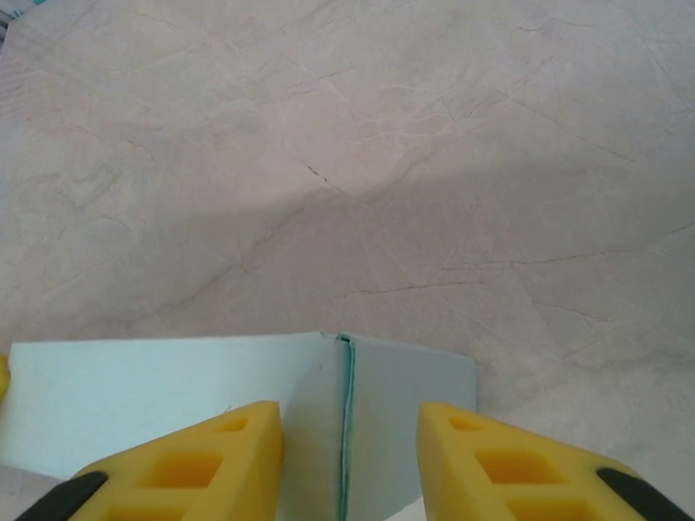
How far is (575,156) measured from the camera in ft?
0.569

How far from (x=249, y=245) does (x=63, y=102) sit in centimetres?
31.3

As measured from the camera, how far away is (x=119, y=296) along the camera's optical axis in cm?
30.6

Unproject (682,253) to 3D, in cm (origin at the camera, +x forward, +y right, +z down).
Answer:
(14.9, 11.5, -0.2)

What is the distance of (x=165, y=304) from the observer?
27.9cm

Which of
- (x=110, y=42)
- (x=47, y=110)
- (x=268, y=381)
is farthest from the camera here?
(x=47, y=110)

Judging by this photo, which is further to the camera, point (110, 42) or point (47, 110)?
point (47, 110)

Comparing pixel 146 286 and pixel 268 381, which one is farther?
pixel 146 286

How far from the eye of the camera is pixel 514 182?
0.601 feet

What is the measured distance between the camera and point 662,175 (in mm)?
157

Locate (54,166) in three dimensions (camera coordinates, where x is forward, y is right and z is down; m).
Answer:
(0.400, -0.273, -0.087)

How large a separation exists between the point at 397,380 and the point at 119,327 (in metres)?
0.251

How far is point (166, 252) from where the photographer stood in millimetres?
290

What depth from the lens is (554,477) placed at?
0.063 m

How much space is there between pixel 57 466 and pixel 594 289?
0.194 meters

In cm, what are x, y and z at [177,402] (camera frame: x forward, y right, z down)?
(11.5, -4.5, 3.8)

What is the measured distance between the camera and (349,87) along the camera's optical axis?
0.240 m

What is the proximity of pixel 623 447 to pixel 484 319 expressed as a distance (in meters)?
0.062

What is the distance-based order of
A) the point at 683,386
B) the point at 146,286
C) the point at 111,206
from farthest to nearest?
1. the point at 111,206
2. the point at 146,286
3. the point at 683,386

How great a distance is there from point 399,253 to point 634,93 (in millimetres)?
112

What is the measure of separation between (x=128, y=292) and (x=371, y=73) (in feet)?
0.715

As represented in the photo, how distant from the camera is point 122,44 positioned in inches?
15.10

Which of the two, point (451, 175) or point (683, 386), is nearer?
point (683, 386)
